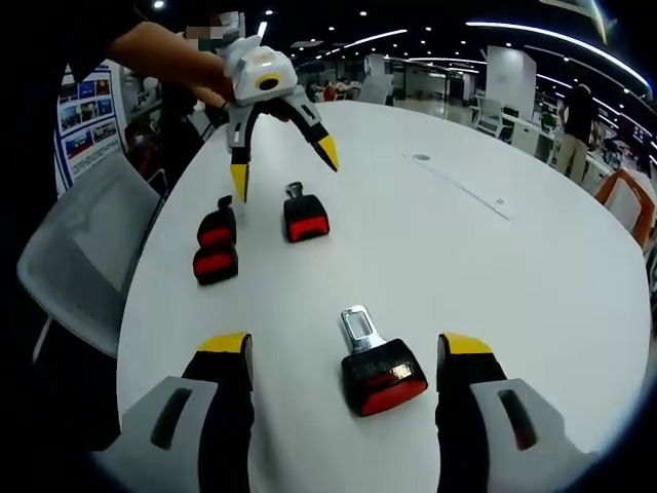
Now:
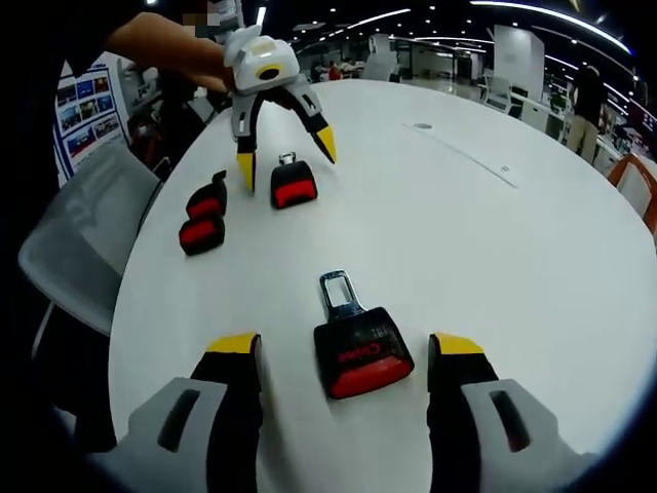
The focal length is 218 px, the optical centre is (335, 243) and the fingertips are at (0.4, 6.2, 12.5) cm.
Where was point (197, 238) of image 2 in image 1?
[213, 269]
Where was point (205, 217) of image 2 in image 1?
[218, 247]
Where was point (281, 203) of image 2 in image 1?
[295, 237]
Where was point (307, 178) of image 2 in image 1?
[320, 214]
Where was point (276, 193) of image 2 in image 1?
[291, 228]
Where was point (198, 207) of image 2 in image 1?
[209, 236]
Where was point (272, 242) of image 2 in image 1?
[288, 276]
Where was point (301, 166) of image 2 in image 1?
[311, 201]
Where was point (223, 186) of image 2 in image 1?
[231, 213]
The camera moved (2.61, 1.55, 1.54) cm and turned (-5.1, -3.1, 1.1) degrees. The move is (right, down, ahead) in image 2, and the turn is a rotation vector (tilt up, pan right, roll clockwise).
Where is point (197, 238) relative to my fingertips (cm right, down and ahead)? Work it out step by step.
In image 1: (213, 269)
Lens distortion: too large to triangulate
Estimated depth ≈ 19.9 cm
Right of the camera ≈ -14.6 cm
Down from the camera ≈ -0.5 cm
Offset = (right, down, depth) - fingertips = (-14.6, -0.5, 19.9) - (0.4, 6.2, 12.5) = (-15.0, -6.7, 7.4) cm
Is that point where the fingertips would close? no
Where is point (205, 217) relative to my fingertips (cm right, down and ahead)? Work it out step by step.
In image 1: (218, 247)
Lens distortion: too large to triangulate
Estimated depth ≈ 20.4 cm
Right of the camera ≈ -13.9 cm
Down from the camera ≈ -2.8 cm
Offset = (right, down, depth) - fingertips = (-13.9, -2.8, 20.4) - (0.4, 6.2, 12.5) = (-14.3, -9.0, 7.9) cm
Is that point where the fingertips would close? no
